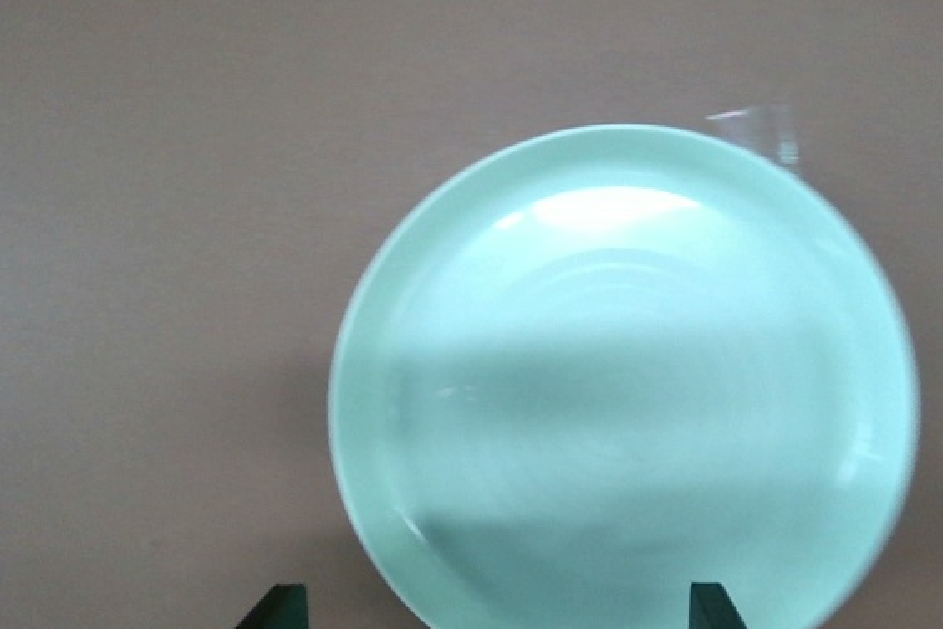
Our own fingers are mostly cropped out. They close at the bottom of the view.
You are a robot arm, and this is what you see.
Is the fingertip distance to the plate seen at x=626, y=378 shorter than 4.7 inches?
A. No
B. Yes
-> B
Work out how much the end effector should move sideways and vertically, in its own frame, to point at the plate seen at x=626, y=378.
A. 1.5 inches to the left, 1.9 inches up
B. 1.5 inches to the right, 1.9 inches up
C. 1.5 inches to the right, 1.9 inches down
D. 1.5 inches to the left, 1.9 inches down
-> B
